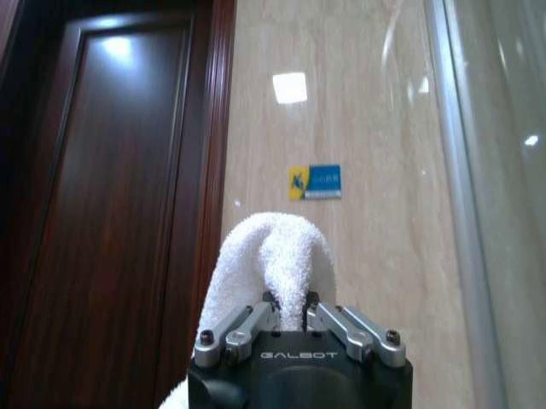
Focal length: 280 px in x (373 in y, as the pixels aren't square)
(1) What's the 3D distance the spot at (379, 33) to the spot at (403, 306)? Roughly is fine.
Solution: approx 518 millimeters
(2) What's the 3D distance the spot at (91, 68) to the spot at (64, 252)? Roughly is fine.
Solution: approx 493 millimeters
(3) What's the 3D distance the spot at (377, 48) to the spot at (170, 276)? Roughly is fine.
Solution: approx 710 millimeters
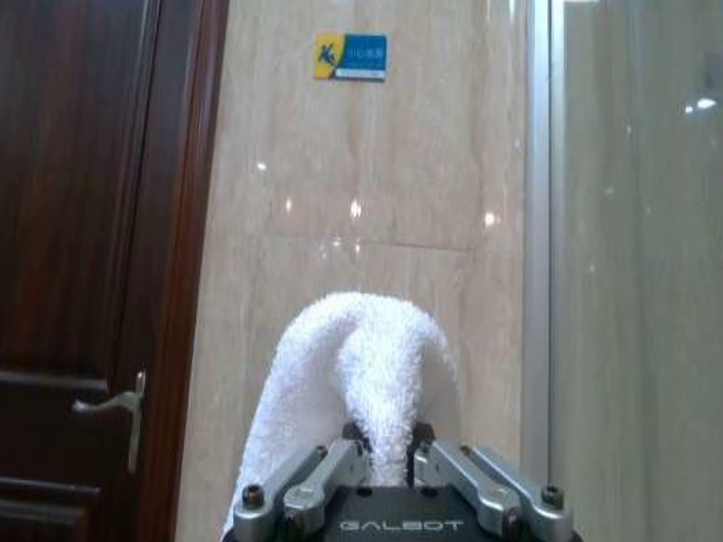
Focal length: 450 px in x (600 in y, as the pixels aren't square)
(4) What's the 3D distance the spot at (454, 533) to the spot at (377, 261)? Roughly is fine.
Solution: approx 580 millimeters
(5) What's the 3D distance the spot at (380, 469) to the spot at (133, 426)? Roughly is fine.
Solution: approx 727 millimeters
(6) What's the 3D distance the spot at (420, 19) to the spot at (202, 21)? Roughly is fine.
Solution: approx 372 millimeters
